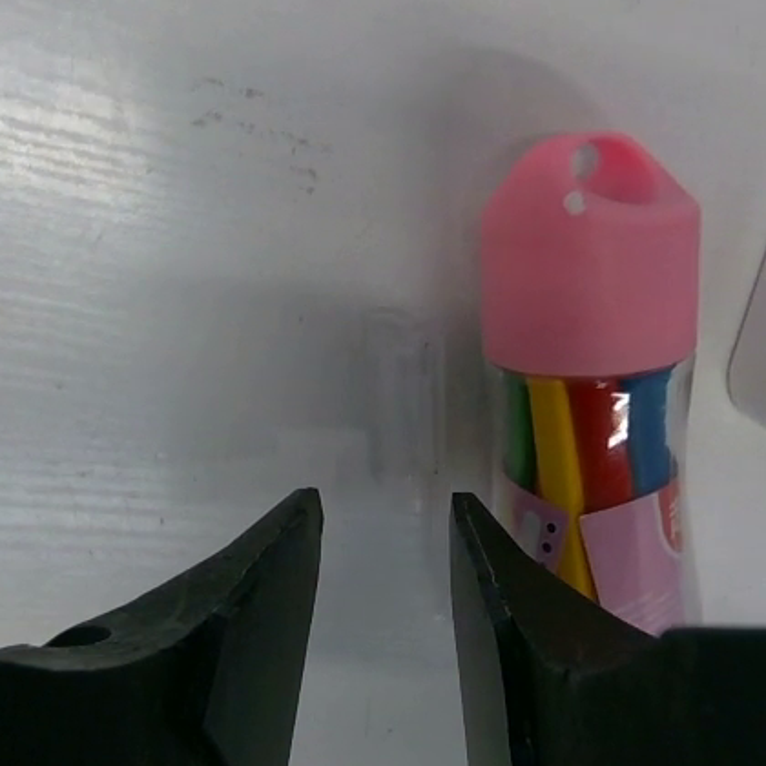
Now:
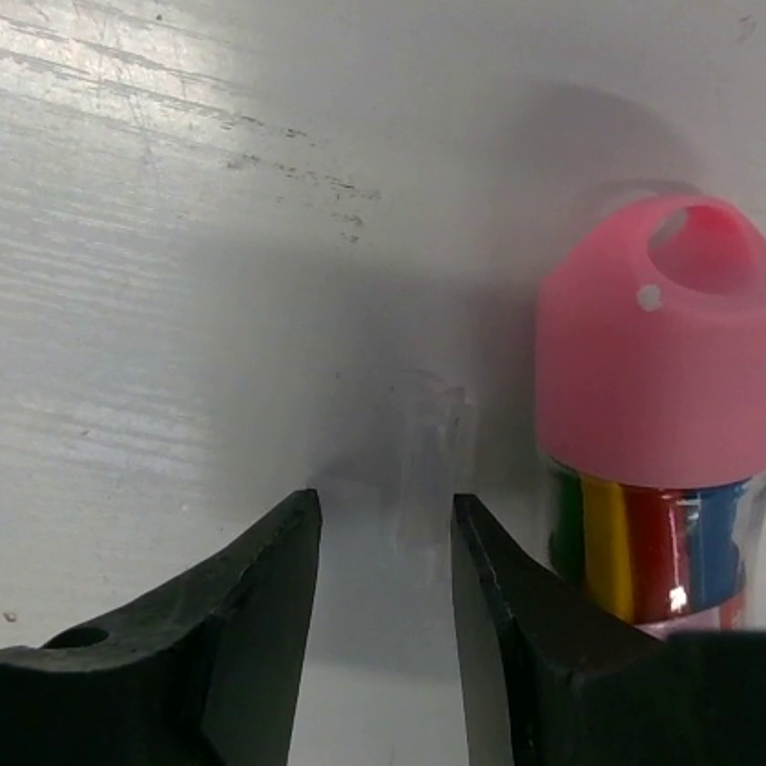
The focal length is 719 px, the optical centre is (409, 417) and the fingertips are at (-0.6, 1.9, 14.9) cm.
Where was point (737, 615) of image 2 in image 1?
[674, 501]
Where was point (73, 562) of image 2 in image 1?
[49, 521]
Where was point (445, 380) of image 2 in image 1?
[411, 315]
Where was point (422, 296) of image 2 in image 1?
[377, 239]
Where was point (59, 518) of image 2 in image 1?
[33, 475]
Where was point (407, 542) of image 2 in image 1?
[384, 478]
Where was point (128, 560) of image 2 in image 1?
[104, 514]
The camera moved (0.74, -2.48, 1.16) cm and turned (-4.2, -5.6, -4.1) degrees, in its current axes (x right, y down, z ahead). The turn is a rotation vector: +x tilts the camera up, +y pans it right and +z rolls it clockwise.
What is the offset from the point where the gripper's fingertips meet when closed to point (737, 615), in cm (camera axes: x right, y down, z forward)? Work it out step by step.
Match in image 1: (674, 501)
Lens distortion: small
With the camera's turn undone = (674, 501) rotated by (4.2, 5.6, 4.1) degrees = (750, 472)
Parallax in y = 472 - 615 = -143 px
Pixels from centre = 472 - 417 = 55 px
Depth = (focal length · move down - pixels from centre · move ahead) / parallax = (719 · (-2.48) - 55 · 1.16) / (-143) = (-1783.12 - 63.8) / (-143) = -1846.92 / (-143) = 12.9 cm
Right of the camera = (x - centre x) · depth / focal length = (737 - 409) · 12.9 / 719 = 5.9 cm
Down from the camera = (y - centre y) · depth / focal length = (615 - 417) · 12.9 / 719 = 3.6 cm
Offset = (right, down, depth) - fingertips = (5.9, 3.6, 12.9) - (-0.6, 1.9, 14.9) = (6.5, 1.7, -2.0) cm
Between the fingers? no
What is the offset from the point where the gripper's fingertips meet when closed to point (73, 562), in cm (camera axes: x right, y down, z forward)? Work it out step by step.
Match in image 1: (49, 521)
Lens distortion: small
With the camera's turn undone = (49, 521) rotated by (4.2, 5.6, 4.1) degrees = (131, 442)
Parallax in y = 442 - 562 = -120 px
Pixels from centre = 442 - 417 = 25 px
Depth = (focal length · move down - pixels from centre · move ahead) / parallax = (719 · (-2.48) - 25 · 1.16) / (-120) = (-1783.12 - 29) / (-120) = -1812.12 / (-120) = 15.1 cm
Right of the camera = (x - centre x) · depth / focal length = (73 - 409) · 15.1 / 719 = -7.1 cm
Down from the camera = (y - centre y) · depth / focal length = (562 - 417) · 15.1 / 719 = 3.0 cm
Offset = (right, down, depth) - fingertips = (-7.1, 3.0, 15.1) - (-0.6, 1.9, 14.9) = (-6.5, 1.1, 0.2) cm
Between the fingers? no
